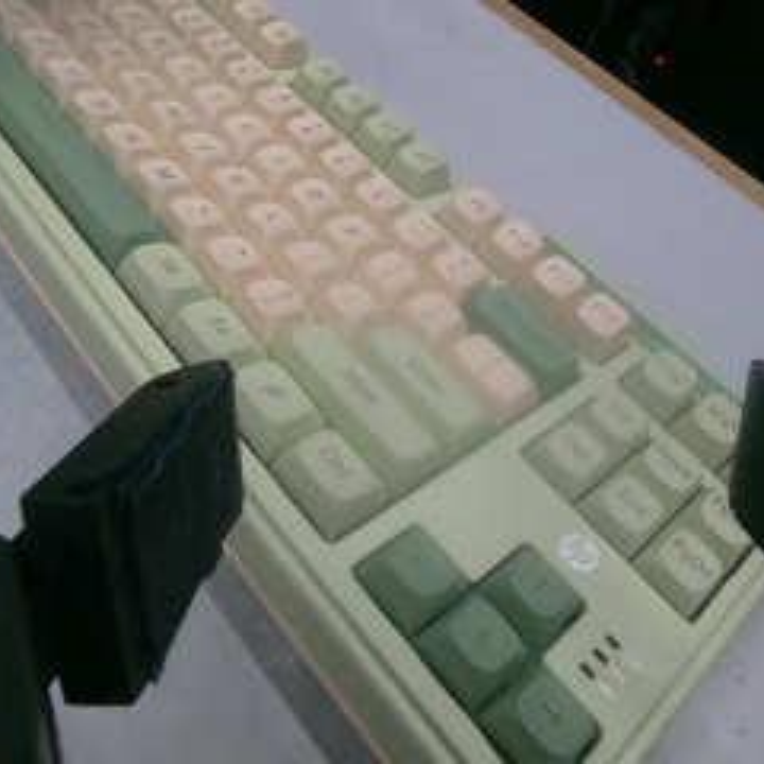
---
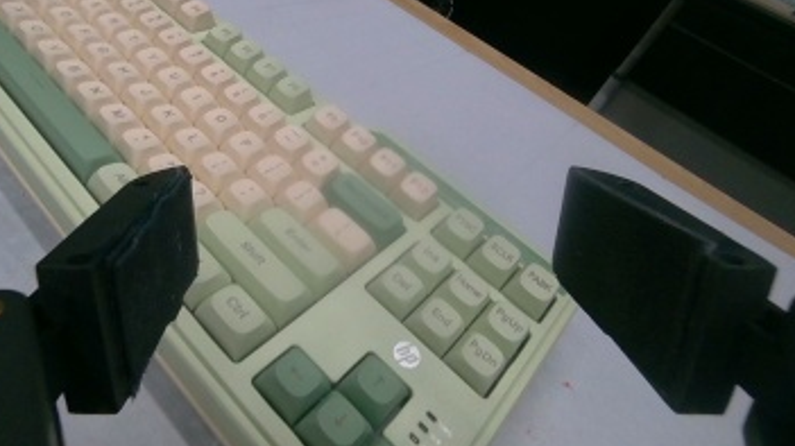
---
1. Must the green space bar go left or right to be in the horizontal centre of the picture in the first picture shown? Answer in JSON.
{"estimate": "right"}
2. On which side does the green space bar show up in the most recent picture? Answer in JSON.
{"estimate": "left"}
